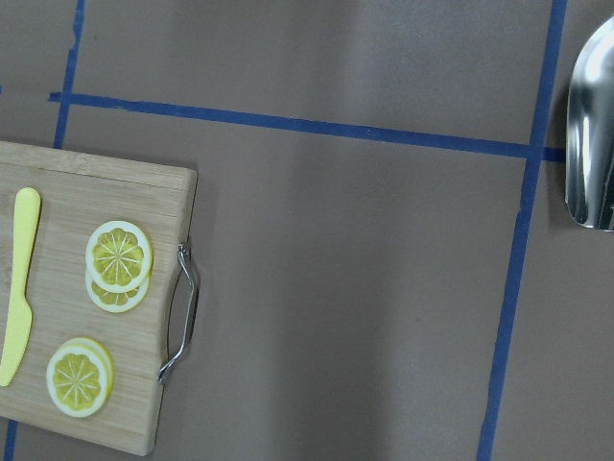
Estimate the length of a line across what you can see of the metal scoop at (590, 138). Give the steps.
Actual span: about 12.6 cm
Opposite edges: (590, 38), (590, 227)
Span in pixels = 227 - 38 = 189 px
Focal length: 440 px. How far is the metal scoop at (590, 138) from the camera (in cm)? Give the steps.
Distance = focal length * actual span / span in pixels = 440 * 12.6 / 189 = 29.3 cm
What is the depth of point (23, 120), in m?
0.409
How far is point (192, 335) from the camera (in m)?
0.375
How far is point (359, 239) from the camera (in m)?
0.350
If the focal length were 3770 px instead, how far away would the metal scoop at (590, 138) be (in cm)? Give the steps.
Distance = focal length * actual span / span in pixels = 3770 * 12.6 / 189 = 251.3 cm
